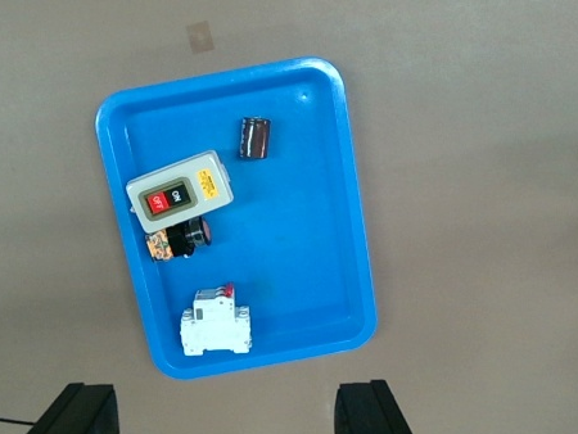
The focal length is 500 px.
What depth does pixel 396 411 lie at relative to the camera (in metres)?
0.138

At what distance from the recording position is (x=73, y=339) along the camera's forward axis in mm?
579

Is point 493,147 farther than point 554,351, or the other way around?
point 554,351

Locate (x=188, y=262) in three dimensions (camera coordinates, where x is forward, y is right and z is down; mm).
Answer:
(573, -118, 53)

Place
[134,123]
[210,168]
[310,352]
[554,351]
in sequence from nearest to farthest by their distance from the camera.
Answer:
[210,168] → [134,123] → [310,352] → [554,351]

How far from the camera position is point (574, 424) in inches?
26.15

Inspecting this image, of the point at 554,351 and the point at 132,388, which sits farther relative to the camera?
the point at 554,351

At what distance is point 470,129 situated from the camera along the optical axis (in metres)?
0.572

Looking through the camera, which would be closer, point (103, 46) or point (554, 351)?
point (103, 46)

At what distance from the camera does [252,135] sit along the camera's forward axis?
0.527 metres

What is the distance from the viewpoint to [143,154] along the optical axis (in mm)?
543

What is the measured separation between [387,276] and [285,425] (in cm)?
22.9

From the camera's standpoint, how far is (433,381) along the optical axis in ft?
2.079

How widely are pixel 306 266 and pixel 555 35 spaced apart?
374mm

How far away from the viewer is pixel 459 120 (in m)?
0.569

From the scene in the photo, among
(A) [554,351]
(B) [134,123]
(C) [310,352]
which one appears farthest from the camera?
(A) [554,351]

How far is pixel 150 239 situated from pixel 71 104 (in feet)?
0.558

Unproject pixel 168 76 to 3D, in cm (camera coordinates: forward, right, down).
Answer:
(53.0, -13.0, -15.1)

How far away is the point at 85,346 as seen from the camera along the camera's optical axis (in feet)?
1.909

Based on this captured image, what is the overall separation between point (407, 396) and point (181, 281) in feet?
1.046

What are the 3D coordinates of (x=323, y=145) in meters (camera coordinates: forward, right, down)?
(0.560, 0.037, -0.079)

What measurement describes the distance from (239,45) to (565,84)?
1.198 ft

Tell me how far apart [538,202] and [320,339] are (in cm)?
30.2
